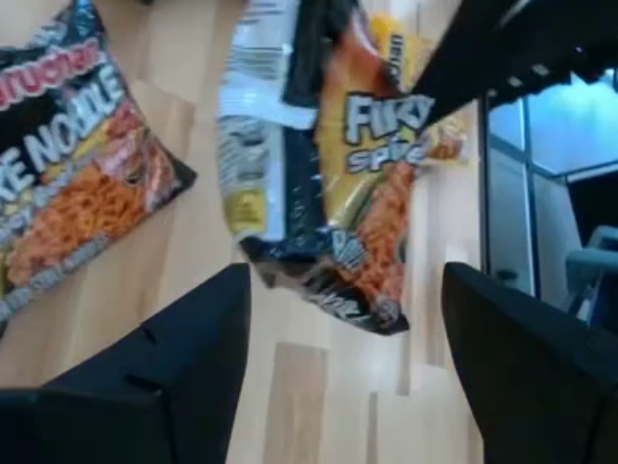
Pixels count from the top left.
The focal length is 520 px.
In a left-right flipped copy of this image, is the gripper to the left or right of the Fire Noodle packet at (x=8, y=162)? left
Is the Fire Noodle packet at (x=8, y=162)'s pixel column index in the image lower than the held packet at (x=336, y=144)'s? yes
